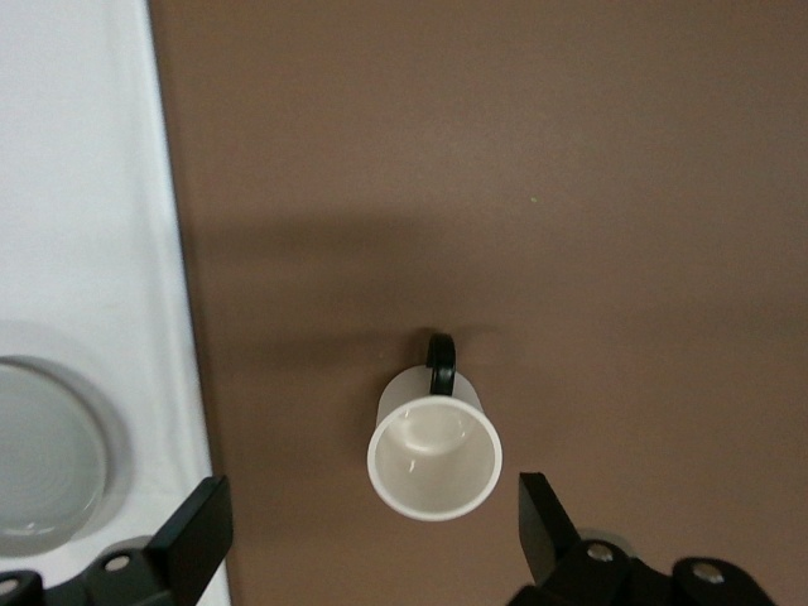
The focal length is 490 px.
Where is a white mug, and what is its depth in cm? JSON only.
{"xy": [436, 448], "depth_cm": 42.6}
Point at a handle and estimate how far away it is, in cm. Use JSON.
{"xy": [442, 360], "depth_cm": 36.3}
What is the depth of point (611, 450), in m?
0.433
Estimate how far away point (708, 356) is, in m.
0.415
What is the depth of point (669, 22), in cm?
36.2
